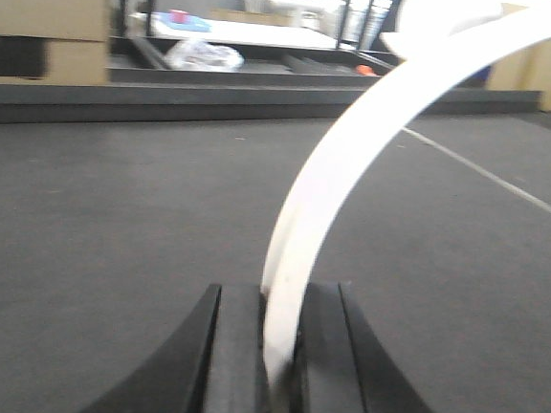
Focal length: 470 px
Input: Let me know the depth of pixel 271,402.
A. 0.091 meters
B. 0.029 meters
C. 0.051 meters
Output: A. 0.091 meters
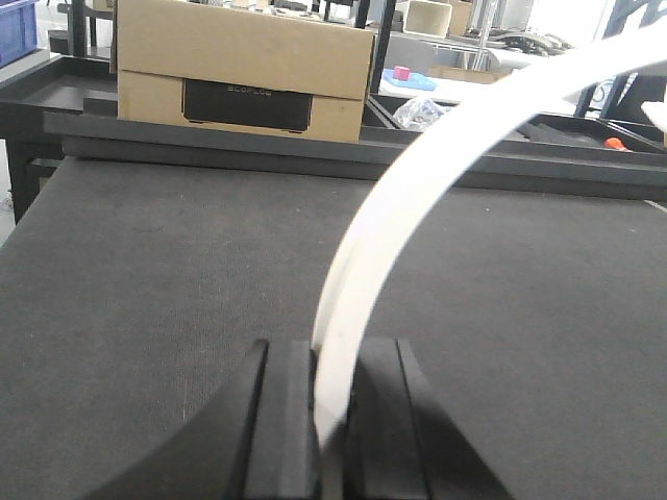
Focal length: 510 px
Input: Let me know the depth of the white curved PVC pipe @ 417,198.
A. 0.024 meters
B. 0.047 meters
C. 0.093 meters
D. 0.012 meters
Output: C. 0.093 meters
